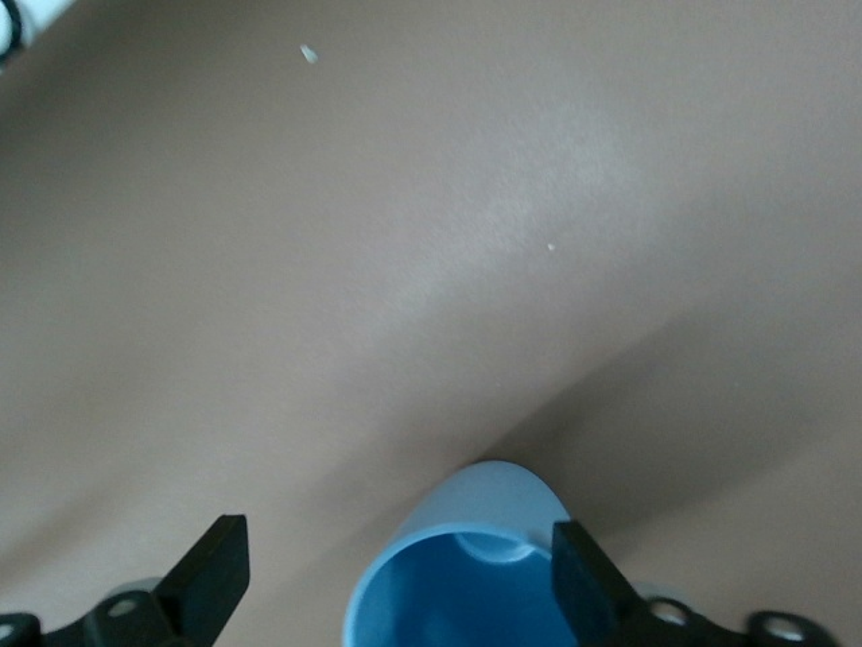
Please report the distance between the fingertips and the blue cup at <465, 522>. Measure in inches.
about 0.8 in
